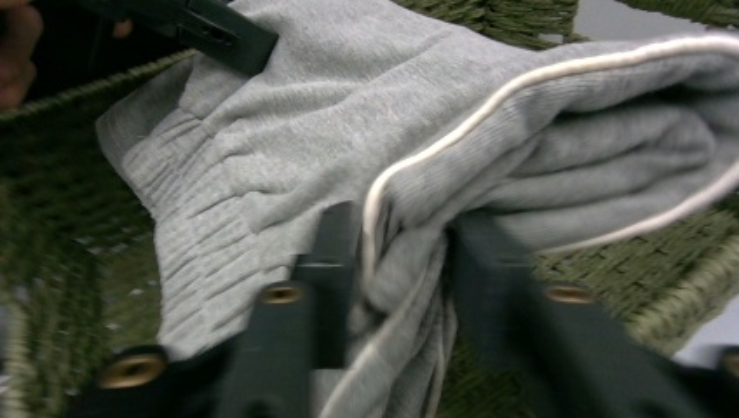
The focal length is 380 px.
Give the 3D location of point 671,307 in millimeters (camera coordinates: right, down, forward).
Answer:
(108, 35, 135)

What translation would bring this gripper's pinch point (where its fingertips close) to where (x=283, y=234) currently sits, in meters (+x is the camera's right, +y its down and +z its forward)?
(-0.034, 0.001, 0.001)

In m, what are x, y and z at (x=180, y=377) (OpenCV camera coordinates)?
(-0.027, 0.025, 0.055)

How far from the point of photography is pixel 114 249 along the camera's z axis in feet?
0.889

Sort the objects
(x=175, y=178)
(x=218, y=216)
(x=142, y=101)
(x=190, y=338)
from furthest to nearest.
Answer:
(x=142, y=101) → (x=175, y=178) → (x=218, y=216) → (x=190, y=338)

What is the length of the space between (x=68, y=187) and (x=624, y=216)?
11.14 inches

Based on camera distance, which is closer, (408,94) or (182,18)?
(408,94)

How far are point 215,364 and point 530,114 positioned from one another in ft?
0.252

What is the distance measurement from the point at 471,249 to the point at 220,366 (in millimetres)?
52

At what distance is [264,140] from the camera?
0.475 feet

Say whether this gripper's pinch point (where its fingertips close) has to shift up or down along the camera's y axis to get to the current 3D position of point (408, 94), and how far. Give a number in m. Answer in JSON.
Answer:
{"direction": "up", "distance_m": 0.037}

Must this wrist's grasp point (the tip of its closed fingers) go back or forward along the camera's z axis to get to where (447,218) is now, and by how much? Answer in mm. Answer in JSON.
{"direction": "back", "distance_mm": 23}

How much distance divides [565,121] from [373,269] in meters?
0.056

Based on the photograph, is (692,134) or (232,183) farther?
(232,183)

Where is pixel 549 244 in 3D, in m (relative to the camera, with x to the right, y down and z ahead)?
(0.047, 0.009, 0.097)

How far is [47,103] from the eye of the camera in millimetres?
201

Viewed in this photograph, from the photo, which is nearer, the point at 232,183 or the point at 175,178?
the point at 232,183

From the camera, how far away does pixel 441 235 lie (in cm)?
9.3

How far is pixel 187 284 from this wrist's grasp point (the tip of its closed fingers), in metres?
0.076

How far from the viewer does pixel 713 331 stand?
0.637 ft

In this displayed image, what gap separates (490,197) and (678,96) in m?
0.049

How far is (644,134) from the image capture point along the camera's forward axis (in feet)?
0.285

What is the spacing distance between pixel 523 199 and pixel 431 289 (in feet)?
0.104

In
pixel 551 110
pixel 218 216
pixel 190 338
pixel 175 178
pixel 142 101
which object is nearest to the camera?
pixel 551 110

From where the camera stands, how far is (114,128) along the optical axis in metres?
0.203

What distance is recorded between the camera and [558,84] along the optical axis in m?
0.079

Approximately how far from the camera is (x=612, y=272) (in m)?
0.212
